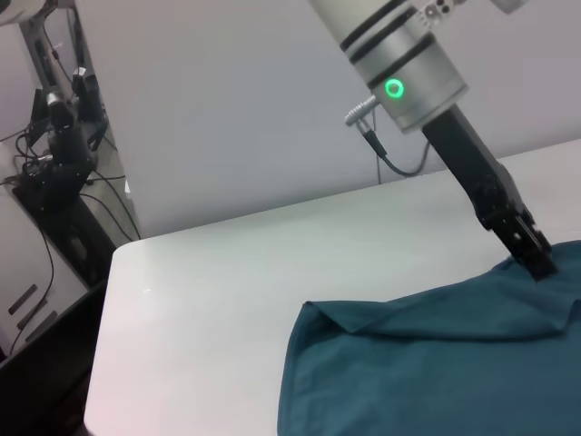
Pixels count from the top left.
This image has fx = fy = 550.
I'd like the distance from the camera to the spot at x=258, y=268. Reply in plain English.
Answer: I'd estimate 70.6 cm.
Checking: how far is the spot at x=166, y=54 from my camera right now? Reply in plain English.
Answer: Depth: 77.2 cm.
Please report the distance between the lens and the spot at x=566, y=175. Reply in plain English.
Answer: 81.2 cm from the camera.
Camera distance of the spot at x=162, y=343? Reply in plain English.
Answer: The depth is 58.7 cm.
What depth does the camera see the spot at x=41, y=238 at? Reply in plain English.
Answer: 175.1 cm, roughly.
Distance of the spot at x=122, y=280 from the lens? Reply in plain English.
Answer: Looks like 73.6 cm.
What distance is the spot at x=519, y=93 from the camera at? Reply in plain English.
Answer: 89.3 cm.
